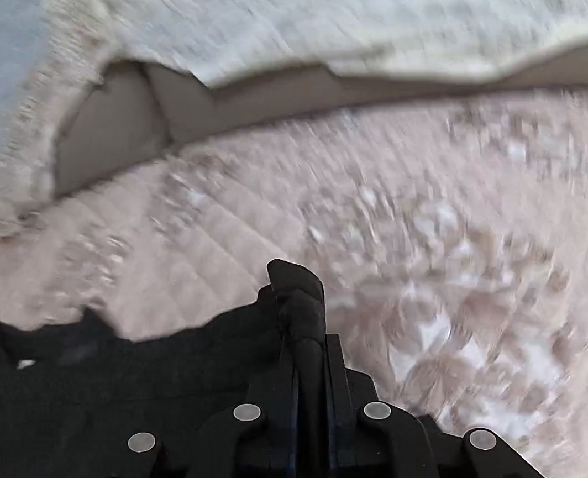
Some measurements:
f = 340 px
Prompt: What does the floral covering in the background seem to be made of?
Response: Quilted fabric

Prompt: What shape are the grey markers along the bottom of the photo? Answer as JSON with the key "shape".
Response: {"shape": "round"}

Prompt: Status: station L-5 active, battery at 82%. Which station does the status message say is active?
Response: The active station is L-5.

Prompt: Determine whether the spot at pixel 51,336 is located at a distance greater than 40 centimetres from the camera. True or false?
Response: False.

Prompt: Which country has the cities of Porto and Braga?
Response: Portugal

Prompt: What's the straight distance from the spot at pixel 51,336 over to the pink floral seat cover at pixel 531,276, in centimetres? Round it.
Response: 39

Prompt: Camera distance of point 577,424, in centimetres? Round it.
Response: 11

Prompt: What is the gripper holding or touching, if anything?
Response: The gripper seems to be pinching a piece of black cloth.

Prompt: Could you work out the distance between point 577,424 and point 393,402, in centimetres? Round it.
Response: 11

